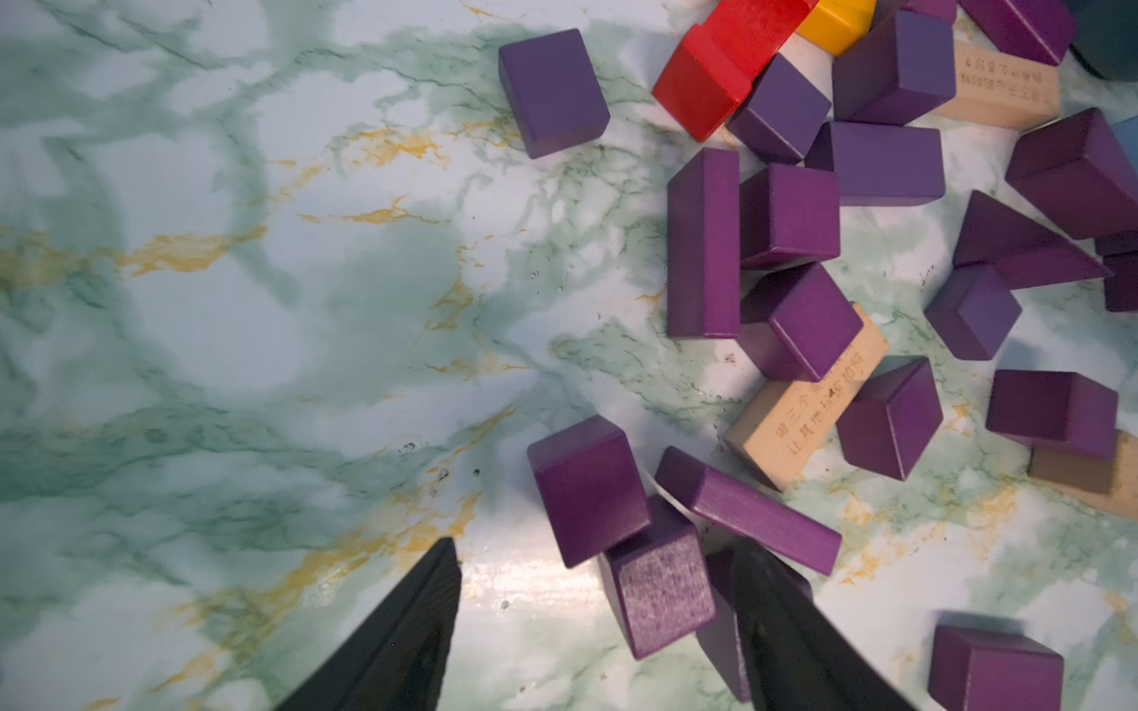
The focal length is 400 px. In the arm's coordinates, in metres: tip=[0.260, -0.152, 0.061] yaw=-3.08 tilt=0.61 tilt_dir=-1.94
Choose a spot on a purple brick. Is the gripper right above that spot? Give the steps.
Purple brick: at (658, 585)
Spot straight below the gripper: (567, 523)
Gap right in the image ≈ 0.028 m
Gap up in the image ≈ -0.020 m
Image right, in the arm's axes = (cos(yaw), sin(yaw)) = (cos(-3.08), sin(-3.08)) = (-0.998, -0.062)
Image up, in the arm's axes = (-sin(yaw), cos(yaw)) = (0.062, -0.998)
Move = gap right × image right + gap up × image up = 0.028 × (-0.998, -0.062) + (-0.020) × (0.062, -0.998) = (-0.029, 0.018) m
Target = tip + move = (0.260, -0.152) + (-0.029, 0.018) = (0.231, -0.134) m
Length of the move = √((-0.029)² + 0.018²) = 0.034 m
Lined up (within 0.02 m)? 0.034 ≥ 0.02, so no
